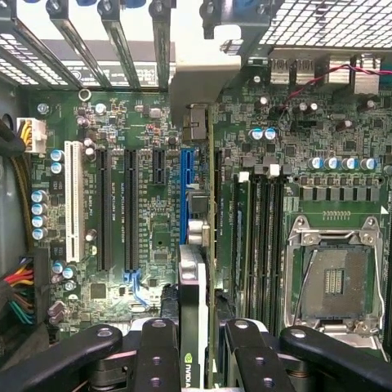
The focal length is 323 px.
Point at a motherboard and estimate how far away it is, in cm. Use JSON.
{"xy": [138, 122], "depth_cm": 23.7}
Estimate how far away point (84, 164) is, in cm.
23.7
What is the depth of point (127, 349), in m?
0.096
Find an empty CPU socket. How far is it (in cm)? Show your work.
Location: (333, 278)
Edges: (332, 320), (334, 229)
Apparent size = sqrt((334 - 332)^2 + (320 - 229)^2) = 91 px
Actual size: about 7.3 cm
Depth = focal length * actual size / apparent size = 323 * 7.3 / 91 = 25.9 cm
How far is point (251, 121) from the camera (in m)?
0.239
